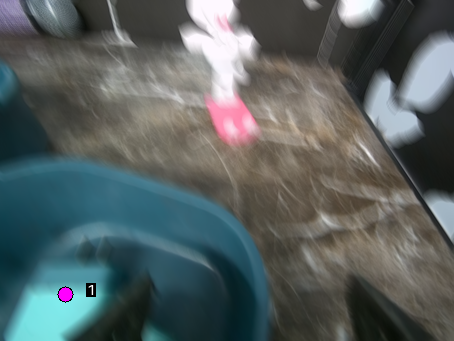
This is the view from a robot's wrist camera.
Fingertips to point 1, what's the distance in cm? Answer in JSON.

{"answer_cm": 10.0}

